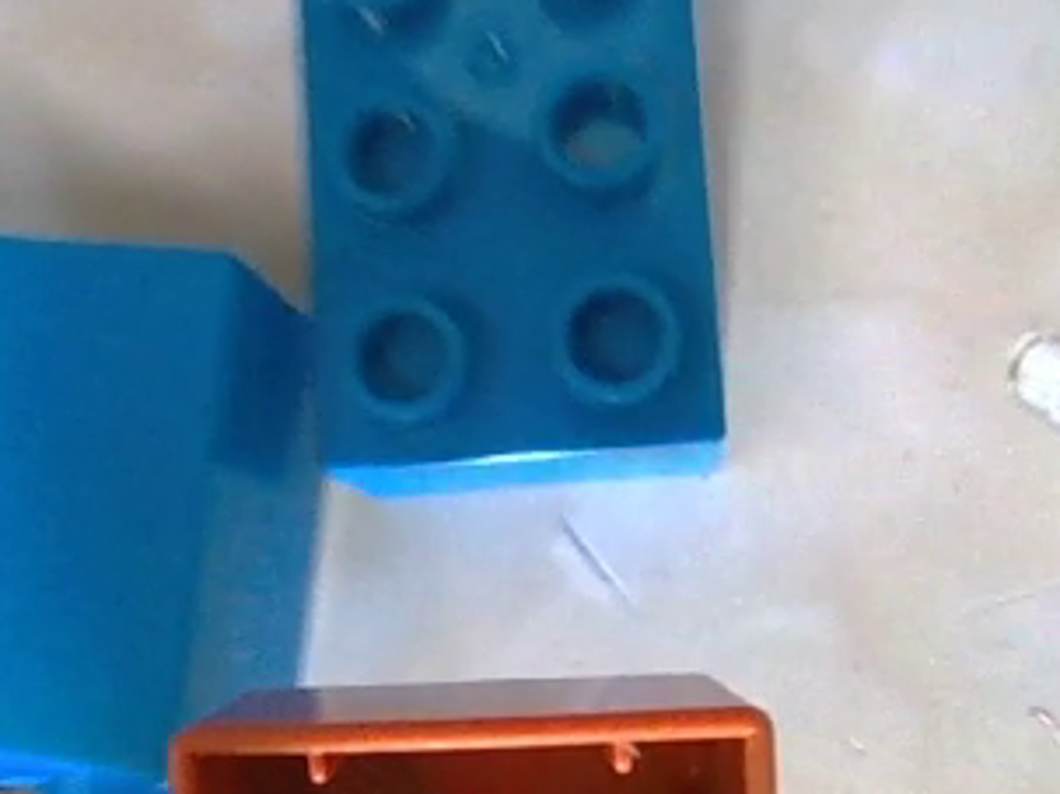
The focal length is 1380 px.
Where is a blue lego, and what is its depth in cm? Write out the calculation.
Position in the image: (498, 29)
Edges: (313, 190), (700, 160)
Size in pixels = √((700 - 313)² + (190 - 160)²) = 388 px
Actual size ≈ 3.0 cm
Depth = focal length × actual size / size in pixels = 1380 × 3.0 / 388 = 10.7 cm
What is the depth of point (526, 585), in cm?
12.5
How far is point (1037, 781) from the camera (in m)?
0.116
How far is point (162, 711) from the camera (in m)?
0.096
